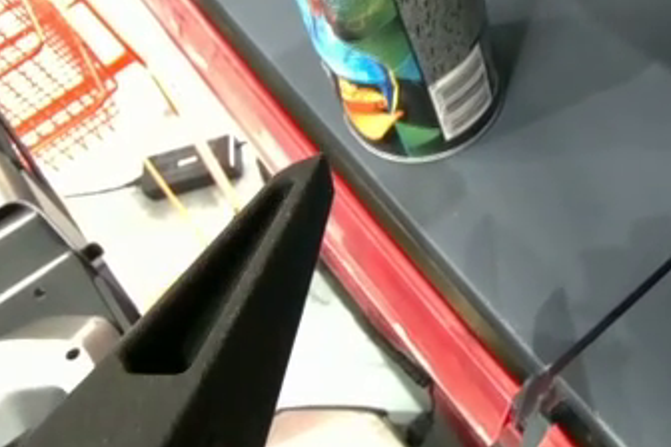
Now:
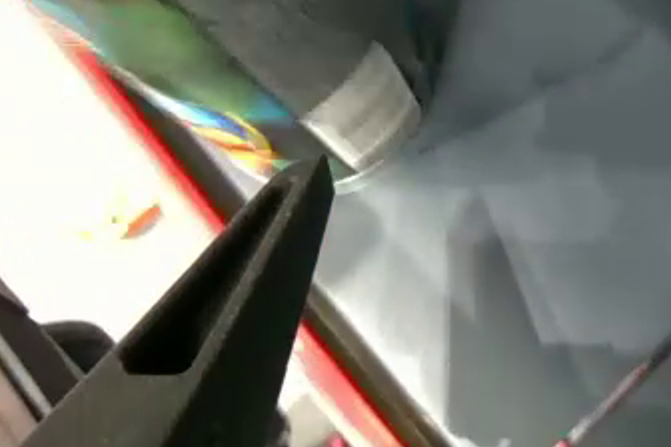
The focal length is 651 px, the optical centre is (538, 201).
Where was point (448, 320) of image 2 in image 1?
[509, 249]
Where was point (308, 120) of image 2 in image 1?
[432, 89]
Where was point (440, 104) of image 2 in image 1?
[505, 109]
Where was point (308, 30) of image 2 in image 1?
[445, 18]
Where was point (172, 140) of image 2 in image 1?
[311, 135]
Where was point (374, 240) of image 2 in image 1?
[462, 197]
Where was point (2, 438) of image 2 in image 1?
hidden
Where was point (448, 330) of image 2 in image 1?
[509, 255]
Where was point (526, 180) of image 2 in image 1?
[567, 158]
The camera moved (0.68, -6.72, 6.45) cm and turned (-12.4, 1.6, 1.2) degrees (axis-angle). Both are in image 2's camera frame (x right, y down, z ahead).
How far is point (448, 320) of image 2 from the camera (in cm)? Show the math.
Same point in image 1: (509, 249)
Lens distortion: small
Without the rotation = (509, 249) rotated by (12.4, -1.6, -1.2) degrees = (490, 108)
Disparity in y = 108 - 320 = -212 px
Pixels from centre = 108 - 201 = -93 px
Depth = (focal length * move down - pixels from centre * move ahead) / disparity = (651 * (-6.72) - (-93) * 6.45) / (-212) = (-4374.72 - (-599.85)) / (-212) = -3774.87 / (-212) = 17.8 cm
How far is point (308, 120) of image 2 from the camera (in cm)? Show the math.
Same point in image 1: (432, 89)
Lens distortion: small
Without the rotation = (432, 89) rotated by (12.4, -1.6, -1.2) degrees = (402, -63)
Disparity in y = -63 - 120 = -183 px
Pixels from centre = -63 - 201 = -264 px
Depth = (focal length * move down - pixels from centre * move ahead) / disparity = (651 * (-6.72) - (-264) * 6.45) / (-183) = (-4374.72 - (-1702.8)) / (-183) = -2671.92 / (-183) = 14.6 cm
